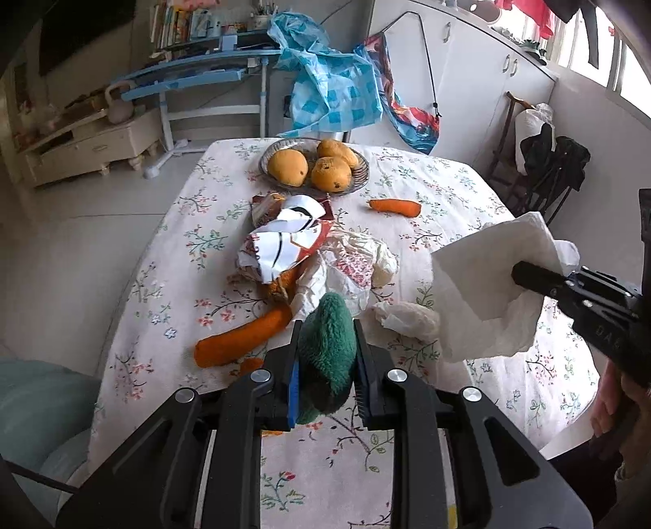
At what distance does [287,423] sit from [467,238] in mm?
165

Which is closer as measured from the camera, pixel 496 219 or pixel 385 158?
pixel 496 219

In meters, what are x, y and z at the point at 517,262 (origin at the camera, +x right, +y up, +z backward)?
(0.131, 0.002, -0.136)

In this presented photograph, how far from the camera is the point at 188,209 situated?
243 mm

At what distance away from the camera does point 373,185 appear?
0.322 meters

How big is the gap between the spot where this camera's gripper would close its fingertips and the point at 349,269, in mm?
63

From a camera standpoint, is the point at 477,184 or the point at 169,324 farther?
the point at 477,184

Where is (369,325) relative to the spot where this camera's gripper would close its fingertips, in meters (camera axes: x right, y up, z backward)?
(0.034, -0.012, -0.057)

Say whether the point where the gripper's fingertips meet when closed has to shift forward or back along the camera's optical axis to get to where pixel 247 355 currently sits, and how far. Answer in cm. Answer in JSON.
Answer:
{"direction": "forward", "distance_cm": 2.8}

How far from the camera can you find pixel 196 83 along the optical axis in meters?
0.635

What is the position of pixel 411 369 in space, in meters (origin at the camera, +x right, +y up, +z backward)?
(0.064, -0.077, -0.167)

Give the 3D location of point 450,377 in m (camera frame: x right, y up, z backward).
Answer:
(0.096, -0.086, -0.163)

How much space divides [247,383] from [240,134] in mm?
1456

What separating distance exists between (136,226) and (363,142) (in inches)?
44.54

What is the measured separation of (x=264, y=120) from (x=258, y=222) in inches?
43.10

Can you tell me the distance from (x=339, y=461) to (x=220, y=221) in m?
0.233

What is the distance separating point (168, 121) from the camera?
1003 mm

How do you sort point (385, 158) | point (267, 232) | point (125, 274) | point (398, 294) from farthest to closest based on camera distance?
1. point (125, 274)
2. point (385, 158)
3. point (398, 294)
4. point (267, 232)

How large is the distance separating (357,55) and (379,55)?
0.343 ft

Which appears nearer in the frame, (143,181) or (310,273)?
(310,273)

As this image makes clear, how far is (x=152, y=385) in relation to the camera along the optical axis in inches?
4.98

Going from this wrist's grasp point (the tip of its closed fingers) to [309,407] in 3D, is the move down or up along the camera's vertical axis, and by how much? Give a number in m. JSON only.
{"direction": "down", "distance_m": 0.022}

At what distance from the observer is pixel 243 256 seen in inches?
7.52

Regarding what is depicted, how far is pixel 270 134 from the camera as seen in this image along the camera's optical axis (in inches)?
44.14

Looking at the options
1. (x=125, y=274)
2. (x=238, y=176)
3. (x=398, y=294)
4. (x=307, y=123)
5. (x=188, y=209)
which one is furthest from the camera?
(x=307, y=123)

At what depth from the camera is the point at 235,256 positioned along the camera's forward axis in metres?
0.213

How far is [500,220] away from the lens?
31.7 centimetres
